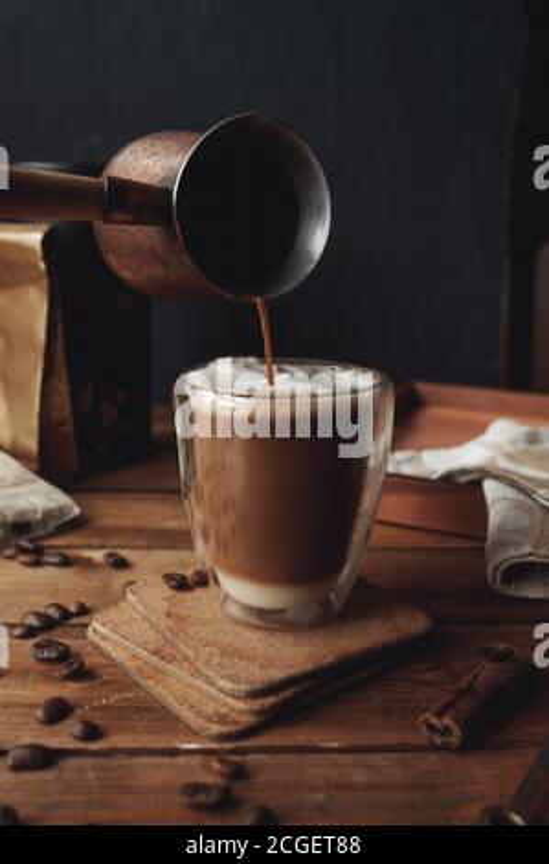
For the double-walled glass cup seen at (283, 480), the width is 3.1 inches.
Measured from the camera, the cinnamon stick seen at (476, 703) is 20.9 inches away.
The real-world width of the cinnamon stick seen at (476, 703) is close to 0.7 inches.
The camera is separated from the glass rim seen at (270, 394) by 22.7 inches.
